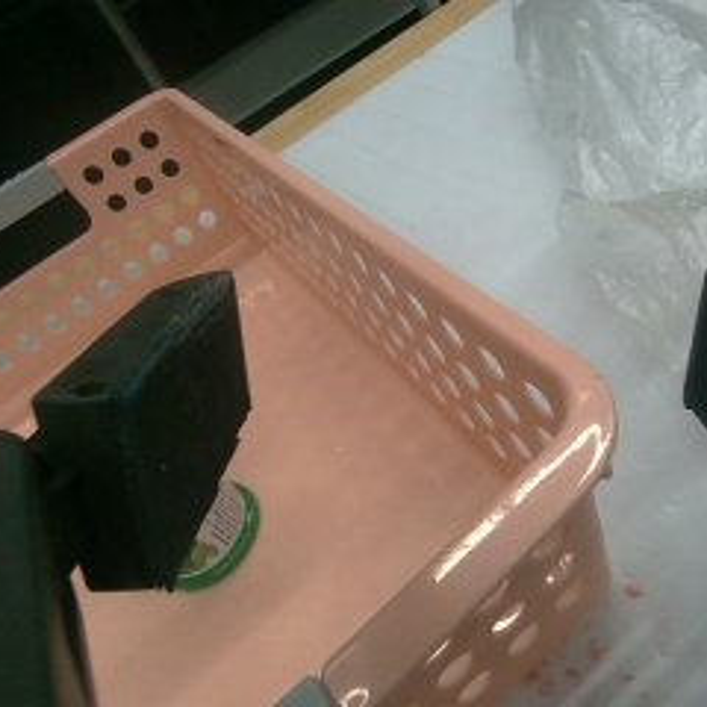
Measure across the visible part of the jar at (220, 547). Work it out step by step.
Actual span ≈ 3.5 cm
Opposite edges: (199, 591), (249, 491)
Apparent span = √((249 − 199)² + (591 − 491)²) = 112 px
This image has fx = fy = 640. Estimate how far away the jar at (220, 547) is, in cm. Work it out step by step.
Distance from the camera = focal length × actual span ÷ apparent span = 640 × 3.5 ÷ 112 = 20.0 cm
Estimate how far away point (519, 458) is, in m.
0.169
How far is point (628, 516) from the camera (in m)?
0.179
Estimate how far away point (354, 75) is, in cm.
49.4
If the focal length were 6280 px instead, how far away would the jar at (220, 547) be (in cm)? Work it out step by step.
Distance from the camera = focal length × actual span ÷ apparent span = 6280 × 3.5 ÷ 112 = 196.2 cm
